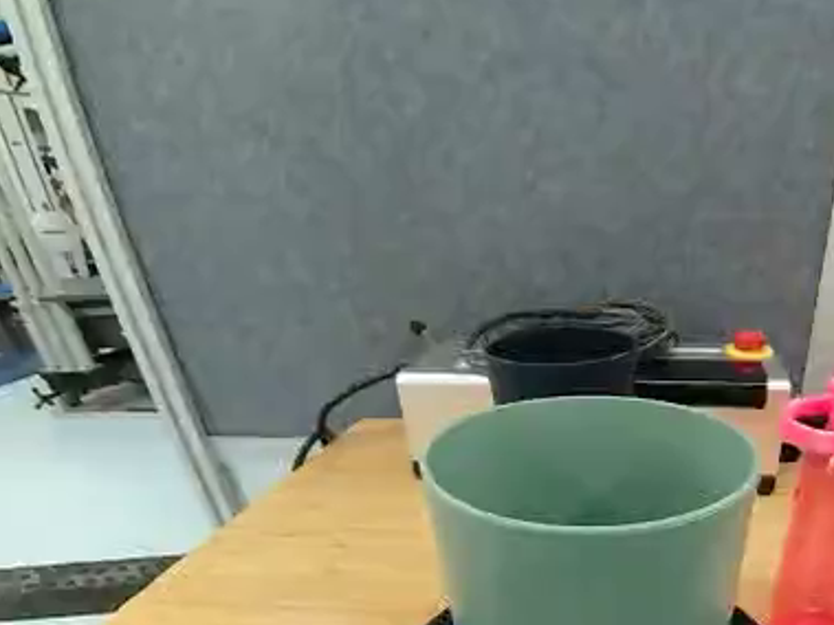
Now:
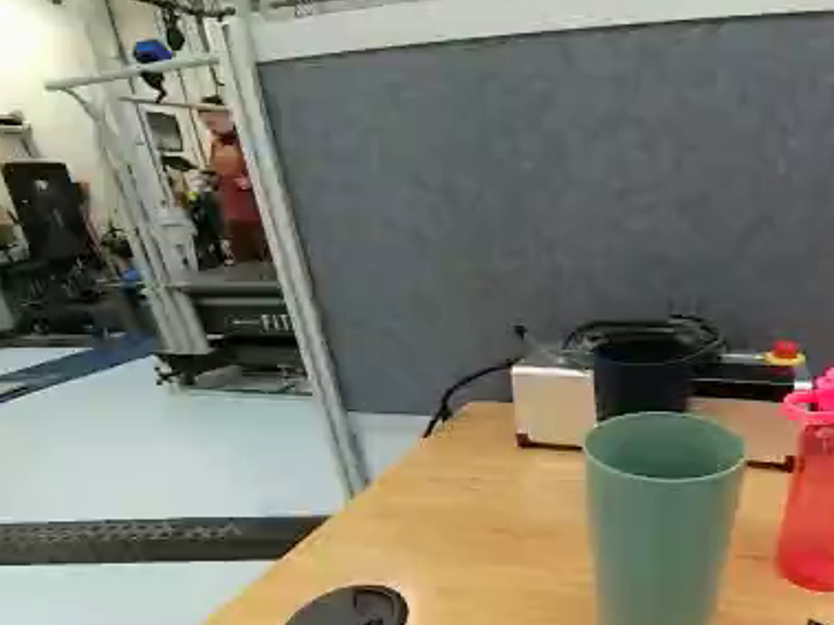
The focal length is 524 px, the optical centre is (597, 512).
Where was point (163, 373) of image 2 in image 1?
[43, 394]
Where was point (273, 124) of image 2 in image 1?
[74, 68]
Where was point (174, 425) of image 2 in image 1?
[52, 454]
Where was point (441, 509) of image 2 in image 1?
[291, 578]
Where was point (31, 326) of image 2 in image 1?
out of view
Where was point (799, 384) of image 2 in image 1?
[775, 384]
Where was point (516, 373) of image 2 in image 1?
[401, 381]
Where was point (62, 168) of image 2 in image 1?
out of view
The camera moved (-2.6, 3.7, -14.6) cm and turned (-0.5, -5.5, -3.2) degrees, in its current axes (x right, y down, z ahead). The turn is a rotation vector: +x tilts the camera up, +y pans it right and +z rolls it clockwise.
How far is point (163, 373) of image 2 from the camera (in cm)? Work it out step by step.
Match in image 1: (43, 394)
Lens distortion: too large to triangulate
Depth ~ 324.3 cm
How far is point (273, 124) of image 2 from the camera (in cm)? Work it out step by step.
Match in image 1: (74, 68)
Lens distortion: too large to triangulate
Depth ~ 73.0 cm
